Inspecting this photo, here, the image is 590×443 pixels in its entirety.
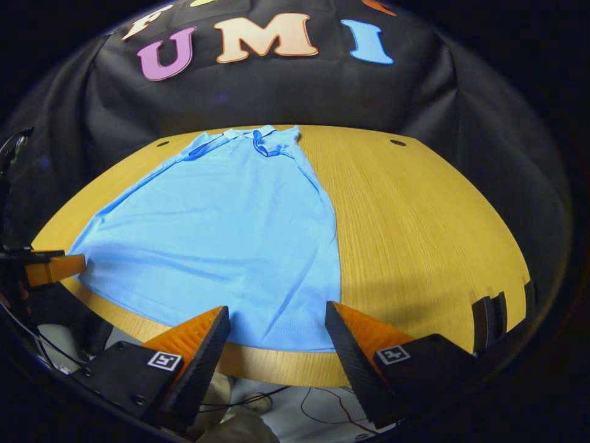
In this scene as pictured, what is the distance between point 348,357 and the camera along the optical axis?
84mm

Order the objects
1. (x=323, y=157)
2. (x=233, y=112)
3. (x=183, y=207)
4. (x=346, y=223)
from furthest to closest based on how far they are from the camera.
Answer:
1. (x=233, y=112)
2. (x=323, y=157)
3. (x=183, y=207)
4. (x=346, y=223)

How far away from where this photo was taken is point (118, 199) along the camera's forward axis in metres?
0.275

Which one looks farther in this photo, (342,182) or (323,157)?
(323,157)

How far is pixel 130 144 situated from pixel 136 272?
0.901 meters

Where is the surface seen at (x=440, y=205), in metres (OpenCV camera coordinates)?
(0.257, -0.033, 0.273)

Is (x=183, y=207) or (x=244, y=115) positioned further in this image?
(x=244, y=115)

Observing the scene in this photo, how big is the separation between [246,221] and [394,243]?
0.183 meters

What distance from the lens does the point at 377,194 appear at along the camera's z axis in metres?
0.288

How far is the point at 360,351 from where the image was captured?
77 mm

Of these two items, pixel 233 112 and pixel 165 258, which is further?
pixel 233 112

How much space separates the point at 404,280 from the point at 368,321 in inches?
3.56

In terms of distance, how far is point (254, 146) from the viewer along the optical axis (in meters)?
0.432

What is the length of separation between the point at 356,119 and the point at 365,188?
0.529 m

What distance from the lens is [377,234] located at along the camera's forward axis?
222 mm

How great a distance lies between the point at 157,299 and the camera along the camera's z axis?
148mm

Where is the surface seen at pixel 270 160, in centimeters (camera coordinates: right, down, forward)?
(-4.8, -14.3, 38.5)

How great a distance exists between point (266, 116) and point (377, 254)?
68.5 centimetres

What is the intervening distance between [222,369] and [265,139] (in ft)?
1.820

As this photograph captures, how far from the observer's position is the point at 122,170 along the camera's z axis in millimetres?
407

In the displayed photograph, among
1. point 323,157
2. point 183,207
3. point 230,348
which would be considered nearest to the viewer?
point 230,348

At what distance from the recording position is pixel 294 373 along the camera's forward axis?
11.0 centimetres

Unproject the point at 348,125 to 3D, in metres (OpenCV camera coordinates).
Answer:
(0.214, -0.417, 0.660)
